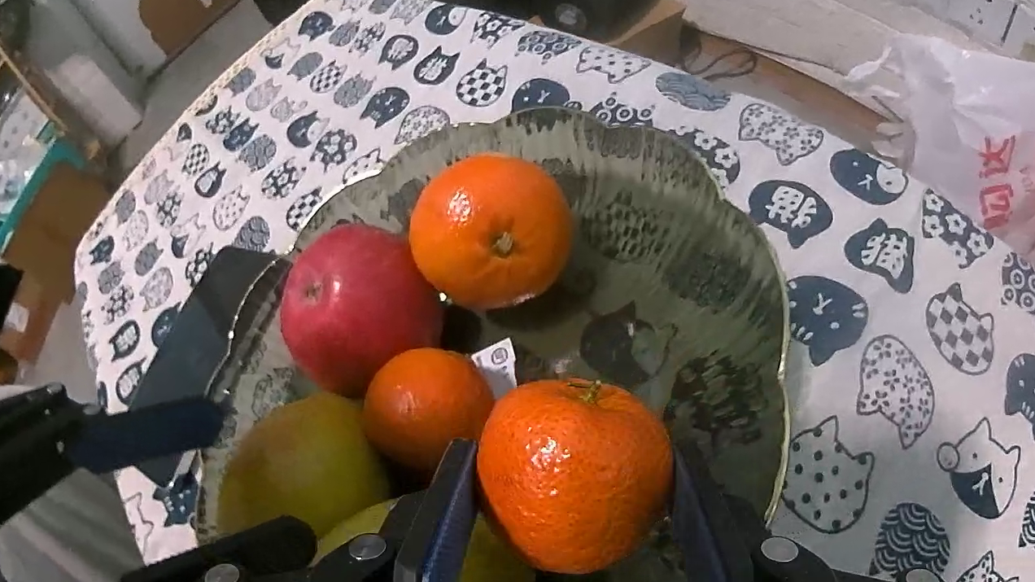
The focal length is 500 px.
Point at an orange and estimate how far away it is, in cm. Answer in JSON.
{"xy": [491, 229], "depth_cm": 17.4}
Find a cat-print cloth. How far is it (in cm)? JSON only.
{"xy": [975, 435], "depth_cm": 15.2}
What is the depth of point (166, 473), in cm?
20.2
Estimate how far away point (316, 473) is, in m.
0.149
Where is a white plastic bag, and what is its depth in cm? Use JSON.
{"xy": [984, 138], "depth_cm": 38.0}
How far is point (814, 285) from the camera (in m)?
0.179
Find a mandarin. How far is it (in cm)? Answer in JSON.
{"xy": [428, 395], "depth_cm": 16.3}
